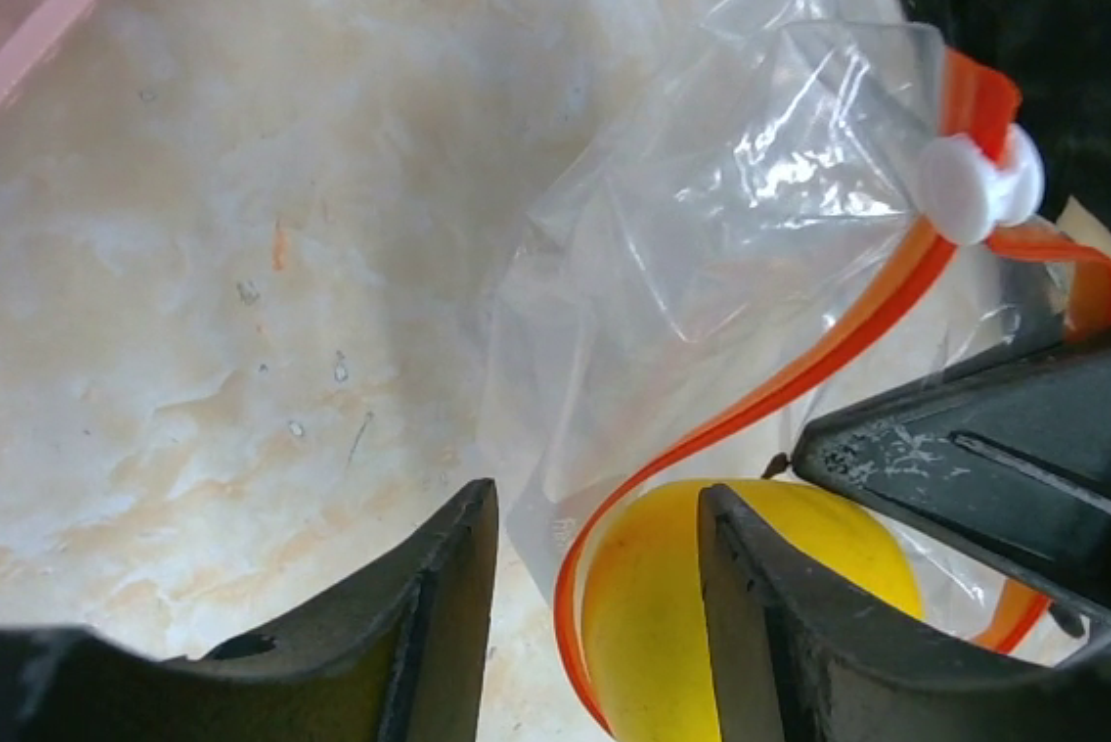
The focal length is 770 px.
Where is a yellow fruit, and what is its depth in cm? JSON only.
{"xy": [644, 619], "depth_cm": 16.1}
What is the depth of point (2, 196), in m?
0.205
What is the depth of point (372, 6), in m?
0.255
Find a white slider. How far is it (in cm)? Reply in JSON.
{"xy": [969, 196], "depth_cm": 10.2}
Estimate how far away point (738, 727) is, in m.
0.107
